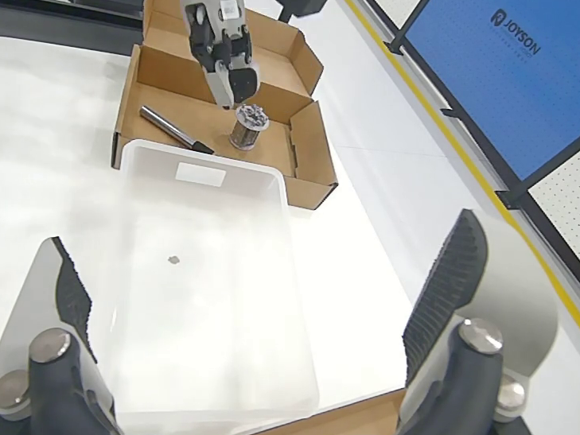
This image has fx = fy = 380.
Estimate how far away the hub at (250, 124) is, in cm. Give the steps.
Physical span ≈ 7.2 cm
Edges: (244, 150), (256, 104)
Span in the image = √((256 − 244)² + (150 − 104)²) = 48 px
Depth = focal length × physical span ÷ span in the image = 380 × 7.2 ÷ 48 = 57.0 cm
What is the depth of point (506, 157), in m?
1.967
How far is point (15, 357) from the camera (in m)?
0.081
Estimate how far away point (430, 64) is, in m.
2.336
